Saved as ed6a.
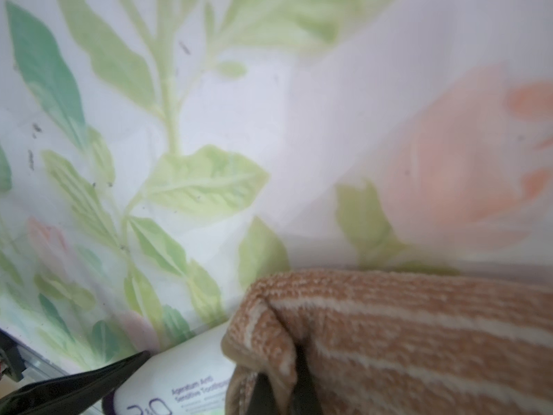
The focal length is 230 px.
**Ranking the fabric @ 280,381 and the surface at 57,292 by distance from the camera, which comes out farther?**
surface at 57,292

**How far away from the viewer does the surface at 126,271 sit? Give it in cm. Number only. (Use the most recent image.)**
14.1

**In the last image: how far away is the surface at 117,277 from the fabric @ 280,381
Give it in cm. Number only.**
12.7

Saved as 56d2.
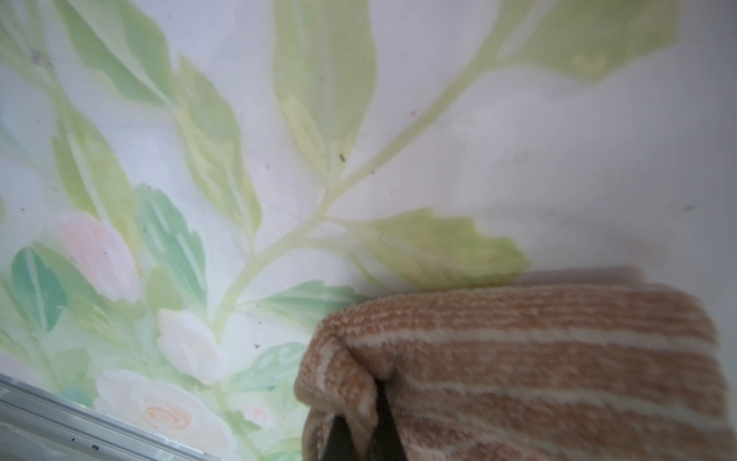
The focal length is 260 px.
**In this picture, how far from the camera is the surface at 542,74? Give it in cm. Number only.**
5.6

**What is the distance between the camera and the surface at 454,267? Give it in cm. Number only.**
8.1

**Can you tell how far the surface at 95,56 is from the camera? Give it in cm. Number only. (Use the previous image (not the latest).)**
9.4

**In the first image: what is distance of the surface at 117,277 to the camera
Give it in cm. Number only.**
14.7

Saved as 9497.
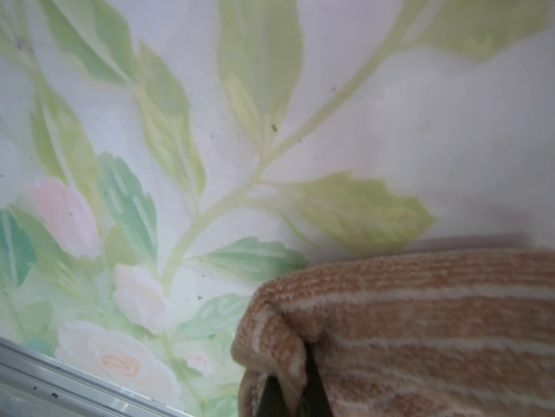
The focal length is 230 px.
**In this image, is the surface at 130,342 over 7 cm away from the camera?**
yes

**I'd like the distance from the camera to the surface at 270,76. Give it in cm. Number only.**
7.2

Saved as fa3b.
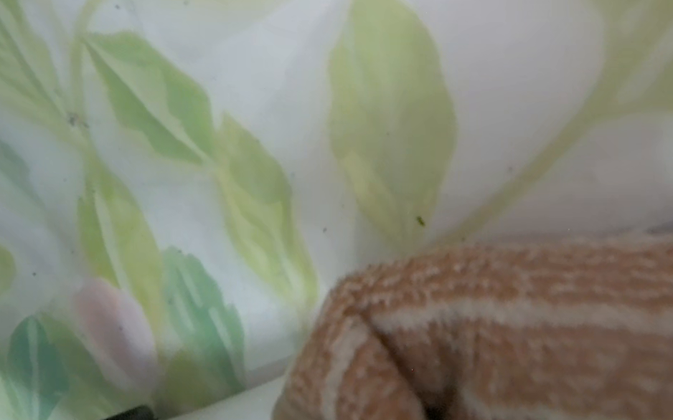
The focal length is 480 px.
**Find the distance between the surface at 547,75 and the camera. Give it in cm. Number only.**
7.4

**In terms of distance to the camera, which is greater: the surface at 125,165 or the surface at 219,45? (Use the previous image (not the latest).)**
surface at 125,165

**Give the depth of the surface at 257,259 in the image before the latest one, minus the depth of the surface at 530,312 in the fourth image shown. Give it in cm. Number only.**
2.5

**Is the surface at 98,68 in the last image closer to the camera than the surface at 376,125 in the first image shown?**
no

